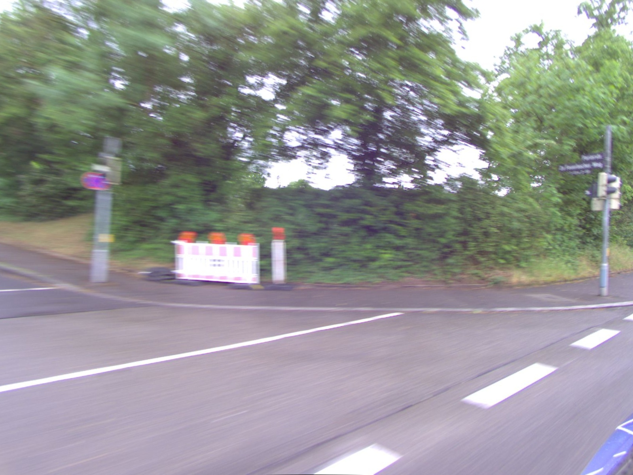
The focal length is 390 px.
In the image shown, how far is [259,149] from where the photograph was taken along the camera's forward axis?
10346 mm

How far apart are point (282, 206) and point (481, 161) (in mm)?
6219

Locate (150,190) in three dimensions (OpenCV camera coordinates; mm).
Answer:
(-4973, -1338, 11735)

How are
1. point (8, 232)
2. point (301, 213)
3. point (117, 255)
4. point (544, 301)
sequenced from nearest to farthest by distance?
point (544, 301) → point (301, 213) → point (117, 255) → point (8, 232)

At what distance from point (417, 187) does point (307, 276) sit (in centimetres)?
367

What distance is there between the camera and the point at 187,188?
37.8 ft

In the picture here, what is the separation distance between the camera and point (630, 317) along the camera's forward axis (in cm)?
767

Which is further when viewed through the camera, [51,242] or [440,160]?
[51,242]

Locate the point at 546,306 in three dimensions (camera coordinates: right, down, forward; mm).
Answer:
(4821, 1386, 8291)

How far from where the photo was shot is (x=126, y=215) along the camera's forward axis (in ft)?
42.0

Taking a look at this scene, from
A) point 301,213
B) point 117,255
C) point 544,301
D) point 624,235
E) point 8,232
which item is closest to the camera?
point 544,301

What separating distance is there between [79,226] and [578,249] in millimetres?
19091

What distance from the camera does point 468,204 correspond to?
34.5ft

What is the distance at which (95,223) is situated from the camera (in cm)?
1355

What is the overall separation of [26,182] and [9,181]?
1.22 m

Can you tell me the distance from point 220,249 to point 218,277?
0.70 metres

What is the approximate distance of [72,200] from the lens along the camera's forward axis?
58.5 ft

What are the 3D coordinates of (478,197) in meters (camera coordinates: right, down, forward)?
(4.40, -1.06, 10.72)

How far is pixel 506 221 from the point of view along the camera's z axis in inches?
424

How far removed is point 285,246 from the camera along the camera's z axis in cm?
1025

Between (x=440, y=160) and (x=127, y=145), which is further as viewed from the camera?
(x=127, y=145)

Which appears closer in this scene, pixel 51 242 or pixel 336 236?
pixel 336 236

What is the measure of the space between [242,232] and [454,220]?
565cm
